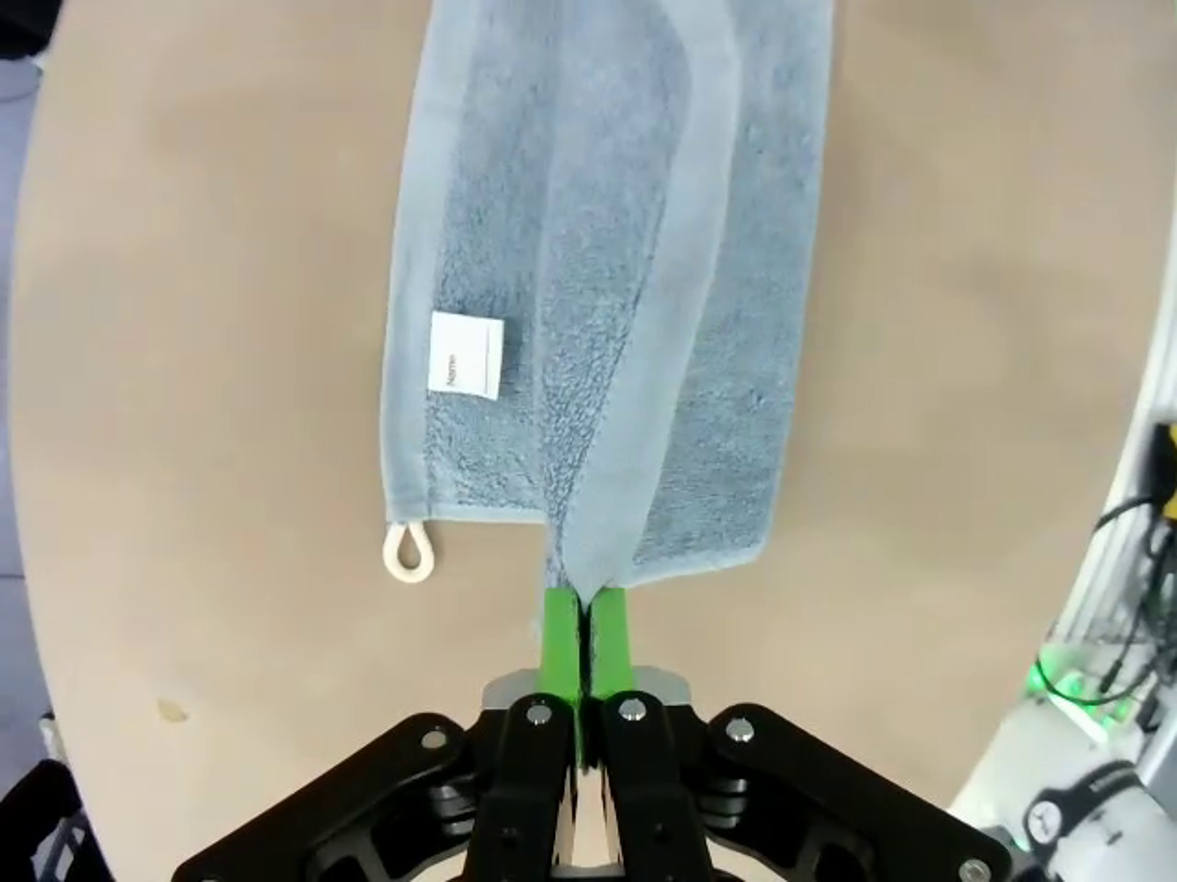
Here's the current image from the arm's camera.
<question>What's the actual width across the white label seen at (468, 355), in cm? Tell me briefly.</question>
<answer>Looks like 2.9 centimetres.</answer>
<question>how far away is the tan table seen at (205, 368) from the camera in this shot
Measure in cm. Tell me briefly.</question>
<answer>25.6 centimetres or so.</answer>
